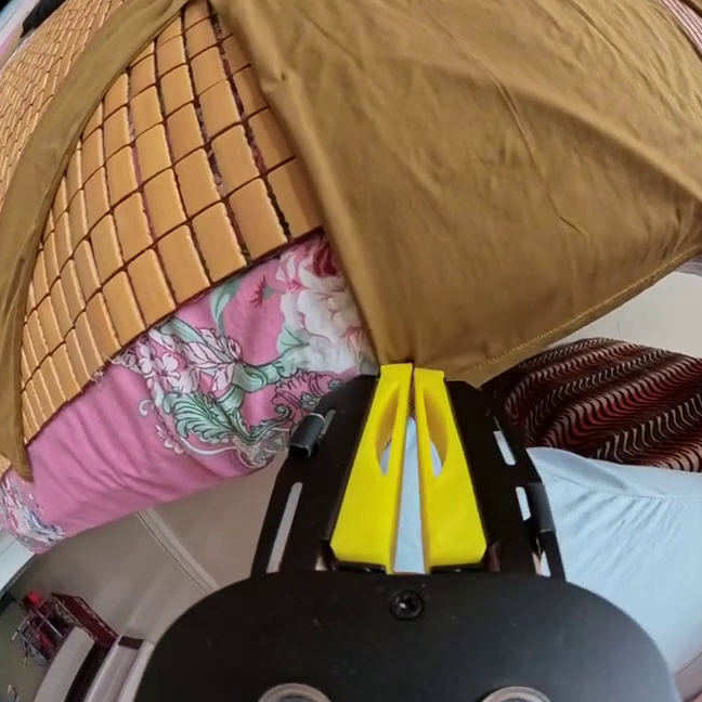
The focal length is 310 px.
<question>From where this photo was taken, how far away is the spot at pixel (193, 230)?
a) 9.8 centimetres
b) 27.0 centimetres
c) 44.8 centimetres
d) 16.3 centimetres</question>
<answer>d)</answer>
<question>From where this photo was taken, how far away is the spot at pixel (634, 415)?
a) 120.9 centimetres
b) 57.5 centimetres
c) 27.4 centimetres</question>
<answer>c)</answer>
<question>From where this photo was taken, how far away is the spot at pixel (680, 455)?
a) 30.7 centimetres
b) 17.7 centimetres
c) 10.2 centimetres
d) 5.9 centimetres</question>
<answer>b)</answer>
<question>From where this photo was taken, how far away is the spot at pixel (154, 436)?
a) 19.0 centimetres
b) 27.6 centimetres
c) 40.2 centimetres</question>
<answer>a)</answer>
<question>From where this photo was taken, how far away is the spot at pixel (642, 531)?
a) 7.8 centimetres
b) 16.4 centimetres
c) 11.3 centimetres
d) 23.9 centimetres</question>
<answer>c)</answer>
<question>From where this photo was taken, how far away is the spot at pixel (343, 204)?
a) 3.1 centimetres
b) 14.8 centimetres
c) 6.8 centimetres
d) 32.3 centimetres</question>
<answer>b)</answer>
